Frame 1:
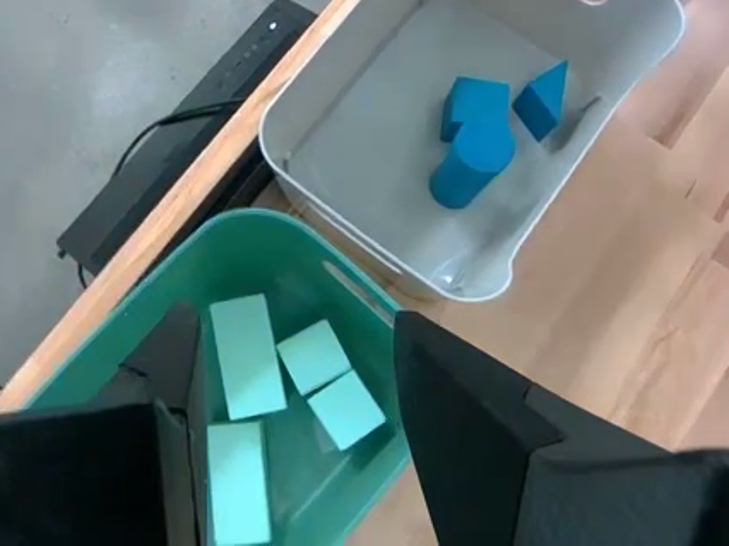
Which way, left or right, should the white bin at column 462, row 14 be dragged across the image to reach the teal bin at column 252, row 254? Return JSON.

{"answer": "left"}

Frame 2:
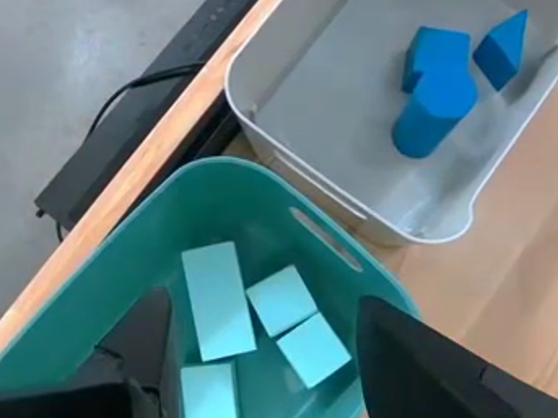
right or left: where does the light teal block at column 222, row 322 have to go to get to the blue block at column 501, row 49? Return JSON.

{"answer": "right"}

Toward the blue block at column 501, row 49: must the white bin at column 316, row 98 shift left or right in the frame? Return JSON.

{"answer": "right"}

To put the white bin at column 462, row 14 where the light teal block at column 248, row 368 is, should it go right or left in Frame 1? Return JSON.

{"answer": "left"}

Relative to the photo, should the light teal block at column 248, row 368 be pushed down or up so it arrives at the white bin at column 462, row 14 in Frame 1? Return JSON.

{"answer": "up"}

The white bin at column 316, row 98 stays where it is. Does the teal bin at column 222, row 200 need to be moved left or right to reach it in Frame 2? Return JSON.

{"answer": "right"}

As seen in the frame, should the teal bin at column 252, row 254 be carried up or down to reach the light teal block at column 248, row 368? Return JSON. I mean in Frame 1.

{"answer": "down"}

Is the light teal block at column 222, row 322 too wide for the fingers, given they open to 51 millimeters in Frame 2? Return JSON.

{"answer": false}

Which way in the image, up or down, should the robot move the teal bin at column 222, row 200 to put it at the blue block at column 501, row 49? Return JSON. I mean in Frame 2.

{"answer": "up"}

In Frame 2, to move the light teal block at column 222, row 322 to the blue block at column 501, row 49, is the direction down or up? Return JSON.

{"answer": "up"}

